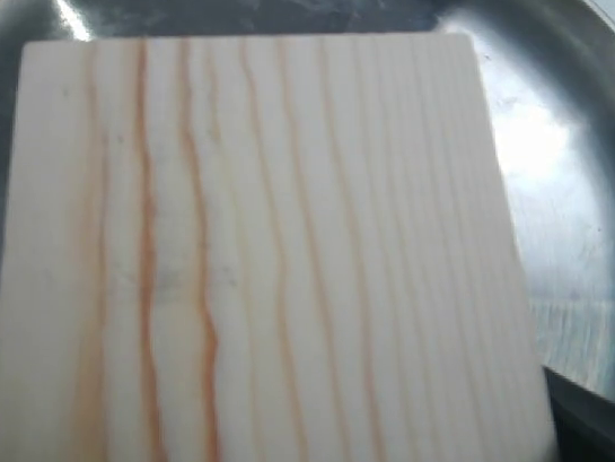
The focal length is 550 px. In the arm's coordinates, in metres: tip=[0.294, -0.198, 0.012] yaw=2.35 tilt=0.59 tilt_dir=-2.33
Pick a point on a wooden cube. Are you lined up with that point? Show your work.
Wooden cube: at (258, 298)
Where the gripper would land: (262, 387)
Offset right in the picture ~ -0.001 m
Offset up in the picture ~ 0.013 m
Picture right, in the arm's axes = (cos(yaw), sin(yaw)) = (cos(2.35), sin(2.35)) = (-0.703, 0.711)
Picture up, in the arm's axes = (-sin(yaw), cos(yaw)) = (-0.711, -0.703)
Move = offset right * picture right + offset up * picture up = -0.001 * (-0.703, 0.711) + 0.013 * (-0.711, -0.703) = (-0.009, -0.010) m
New position = tip + move = (0.294, -0.198) + (-0.009, -0.010) = (0.285, -0.208) m
Distance to move = sqrt((-0.009)**2 + (-0.010)**2) = 0.013 m
Lined up (within 0.02 m)? 0.013 < 0.02, so yes
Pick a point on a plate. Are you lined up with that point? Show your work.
Plate: at (562, 218)
Where the gripper would land: (262, 387)
Offset right in the picture ~ 0.085 m
Offset up in the picture ~ 0.046 m
Picture right, in the arm's axes = (cos(yaw), sin(yaw)) = (cos(2.35), sin(2.35)) = (-0.703, 0.711)
Picture up, in the arm's axes = (-sin(yaw), cos(yaw)) = (-0.711, -0.703)
Move = offset right * picture right + offset up * picture up = 0.085 * (-0.703, 0.711) + 0.046 * (-0.711, -0.703) = (-0.092, 0.028) m
New position = tip + move = (0.294, -0.198) + (-0.092, 0.028) = (0.202, -0.170) m
Distance to move = sqrt((-0.092)**2 + 0.028**2) = 0.096 m
Lined up (within 0.02 m)? 0.096 >= 0.02, so no
